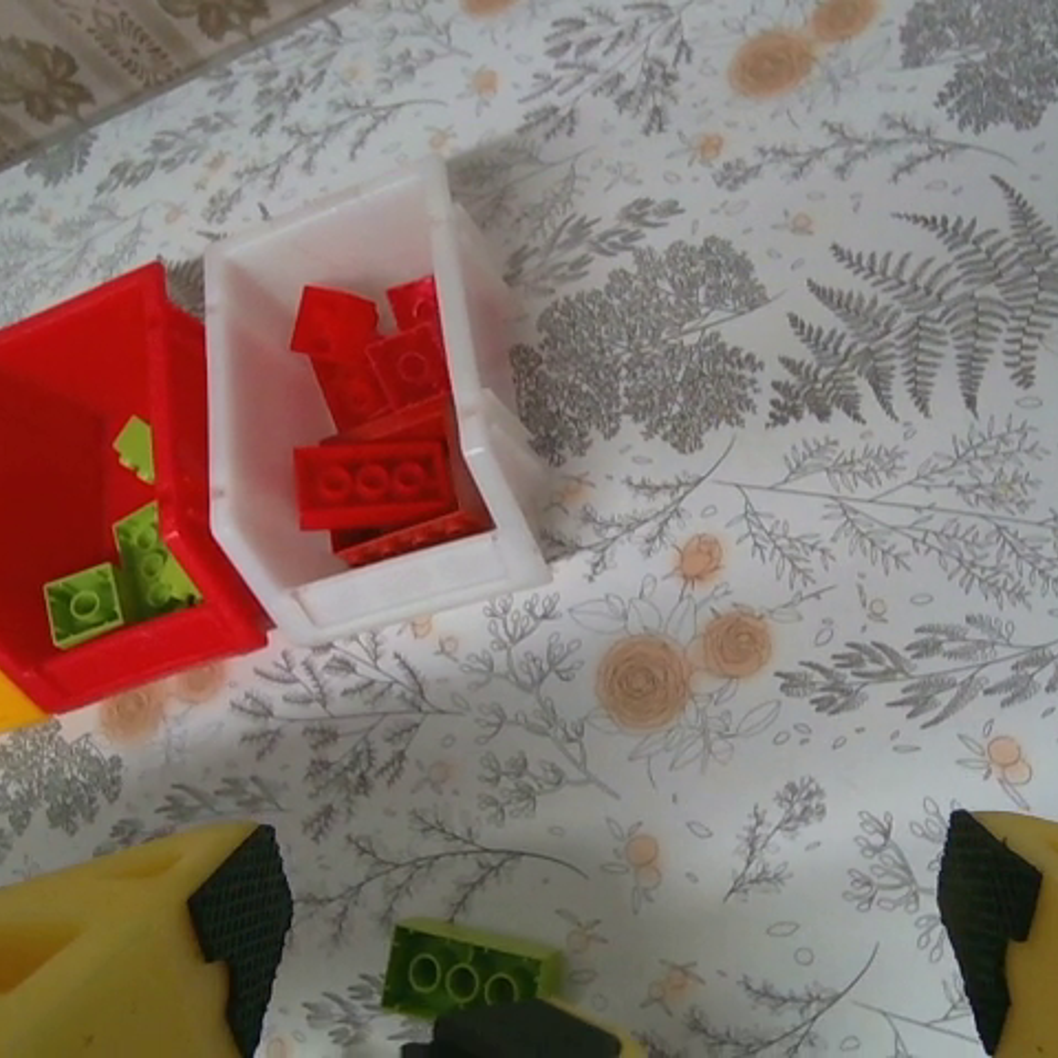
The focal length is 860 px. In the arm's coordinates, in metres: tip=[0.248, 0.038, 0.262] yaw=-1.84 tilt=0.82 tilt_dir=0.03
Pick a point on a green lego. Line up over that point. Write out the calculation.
Green lego: at (468, 966)
Going straight down, the gripper lands at: (812, 830)
Gap right in the picture ≈ -0.128 m
Gap up in the picture ≈ -0.046 m
Picture right, in the arm's axes = (cos(yaw), sin(yaw)) = (cos(-1.84), sin(-1.84)) = (-0.266, -0.964)
Picture up, in the arm's axes = (-sin(yaw), cos(yaw)) = (0.964, -0.266)
Move = gap right · picture right + gap up · picture up = -0.128 · (-0.266, -0.964) + (-0.046) · (0.964, -0.266) = (-0.010, 0.136) m
New position = tip + move = (0.248, 0.038) + (-0.010, 0.136) = (0.238, 0.174) m
Length of the move = √((-0.010)² + 0.136²) = 0.136 m
Lined up before moving (within 0.02 m)? 0.136 ≥ 0.02, so no
